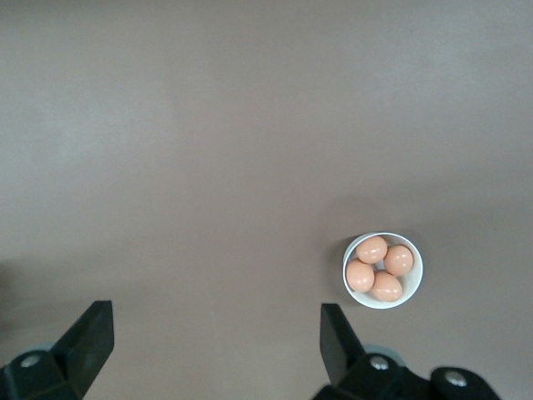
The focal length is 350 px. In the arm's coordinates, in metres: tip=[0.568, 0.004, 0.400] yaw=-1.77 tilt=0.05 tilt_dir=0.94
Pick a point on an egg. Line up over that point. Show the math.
Egg: at (371, 249)
Spot straight below the gripper: (244, 195)
Gap right in the picture ≈ 0.187 m
Gap up in the picture ≈ -0.076 m
Picture right, in the arm's axes = (cos(yaw), sin(yaw)) = (cos(-1.77), sin(-1.77)) = (-0.198, -0.980)
Picture up, in the arm's axes = (-sin(yaw), cos(yaw)) = (0.980, -0.198)
Move = gap right × picture right + gap up × picture up = 0.187 × (-0.198, -0.980) + (-0.076) × (0.980, -0.198) = (-0.112, -0.168) m
New position = tip + move = (0.568, 0.004) + (-0.112, -0.168) = (0.456, -0.164) m
Length of the move = √((-0.112)² + (-0.168)²) = 0.202 m
Lined up already (within 0.02 m)? 0.202 ≥ 0.02, so no
